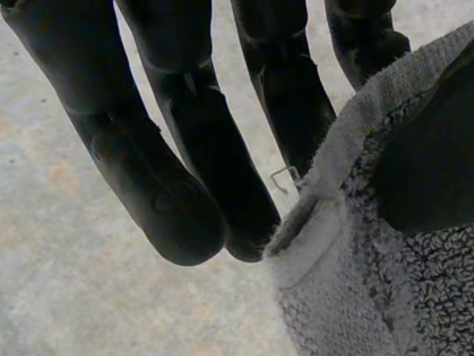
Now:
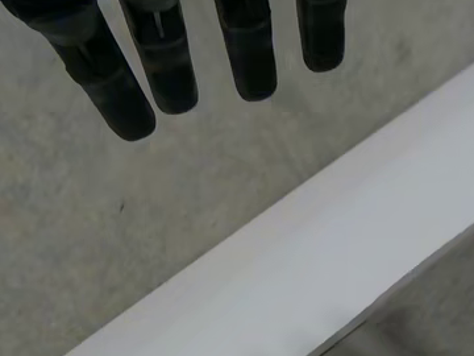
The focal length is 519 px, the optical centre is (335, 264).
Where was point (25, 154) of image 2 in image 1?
[215, 300]
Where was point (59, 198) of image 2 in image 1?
[240, 332]
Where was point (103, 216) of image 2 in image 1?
[272, 343]
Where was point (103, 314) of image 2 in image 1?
out of view
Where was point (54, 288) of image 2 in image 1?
out of view
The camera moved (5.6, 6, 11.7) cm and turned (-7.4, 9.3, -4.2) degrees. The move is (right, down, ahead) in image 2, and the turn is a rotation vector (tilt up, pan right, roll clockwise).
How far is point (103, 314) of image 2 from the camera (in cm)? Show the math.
In image 1: out of view, so can't triangulate
Estimated depth: about 59.9 cm
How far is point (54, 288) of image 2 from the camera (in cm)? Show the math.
In image 1: out of view, so can't triangulate
Estimated depth: about 57.3 cm
